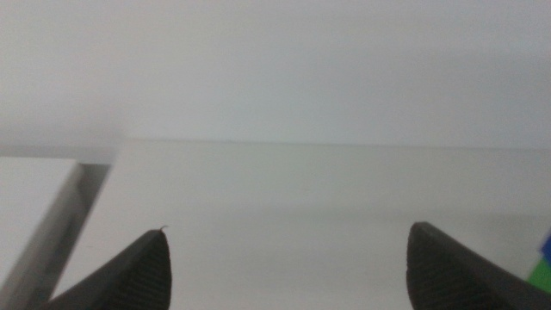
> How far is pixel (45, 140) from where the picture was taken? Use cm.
65.3 cm
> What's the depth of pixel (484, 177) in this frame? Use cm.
61.9 cm
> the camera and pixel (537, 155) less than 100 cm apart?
yes
